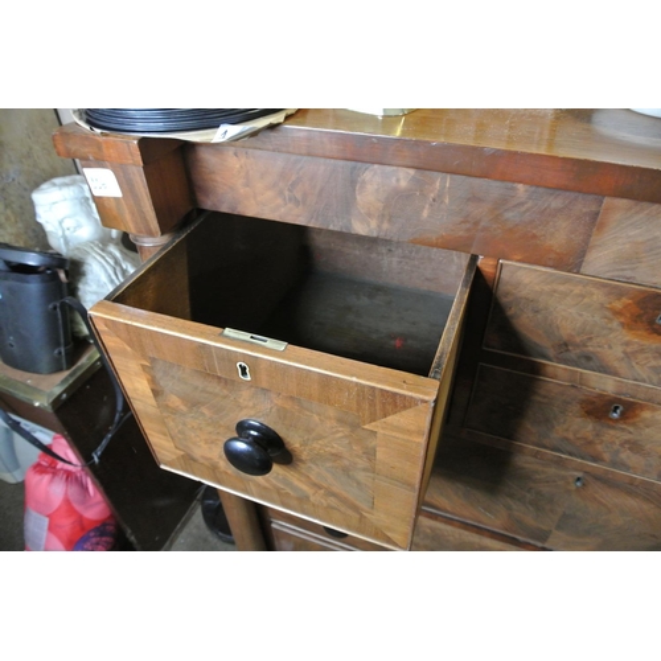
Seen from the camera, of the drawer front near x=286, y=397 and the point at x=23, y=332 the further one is the point at x=23, y=332.
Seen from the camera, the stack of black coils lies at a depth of 78.3cm.
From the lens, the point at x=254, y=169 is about 85.1cm away.
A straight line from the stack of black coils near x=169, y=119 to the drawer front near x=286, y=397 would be 32.7cm long.
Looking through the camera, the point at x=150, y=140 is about 80.6cm away.
